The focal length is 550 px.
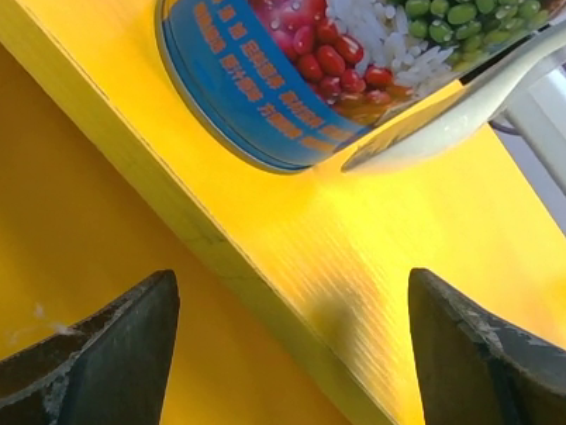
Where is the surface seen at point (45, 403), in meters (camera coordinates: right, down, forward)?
(-0.030, 0.024, 0.071)

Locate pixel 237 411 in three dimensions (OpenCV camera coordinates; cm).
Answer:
(-2.5, 11.1, 30.7)

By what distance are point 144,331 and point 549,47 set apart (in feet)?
0.365

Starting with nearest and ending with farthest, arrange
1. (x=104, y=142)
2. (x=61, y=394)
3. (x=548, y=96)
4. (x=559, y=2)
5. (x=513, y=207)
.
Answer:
1. (x=61, y=394)
2. (x=559, y=2)
3. (x=104, y=142)
4. (x=513, y=207)
5. (x=548, y=96)

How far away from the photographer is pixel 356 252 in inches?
6.52

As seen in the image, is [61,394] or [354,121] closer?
[61,394]

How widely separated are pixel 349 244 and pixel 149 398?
73 mm

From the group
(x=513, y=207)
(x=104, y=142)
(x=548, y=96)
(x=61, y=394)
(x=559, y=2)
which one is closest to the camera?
(x=61, y=394)

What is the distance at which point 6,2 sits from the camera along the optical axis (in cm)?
11.2

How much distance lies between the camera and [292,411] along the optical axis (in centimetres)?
33.7

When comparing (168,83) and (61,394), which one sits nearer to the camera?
(61,394)

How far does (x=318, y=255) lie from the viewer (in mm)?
151

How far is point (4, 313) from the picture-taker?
240 mm

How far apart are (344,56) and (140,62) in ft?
0.161

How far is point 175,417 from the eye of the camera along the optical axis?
0.915ft

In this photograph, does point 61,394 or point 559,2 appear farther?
point 559,2

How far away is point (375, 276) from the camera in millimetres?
168

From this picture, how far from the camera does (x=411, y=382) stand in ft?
0.523

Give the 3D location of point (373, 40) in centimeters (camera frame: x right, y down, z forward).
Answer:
(1.9, -3.6, 11.2)

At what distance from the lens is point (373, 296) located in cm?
16.3

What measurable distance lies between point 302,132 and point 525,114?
39.1 centimetres

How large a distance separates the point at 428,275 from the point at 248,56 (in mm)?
67

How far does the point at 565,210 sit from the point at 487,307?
60.3 cm
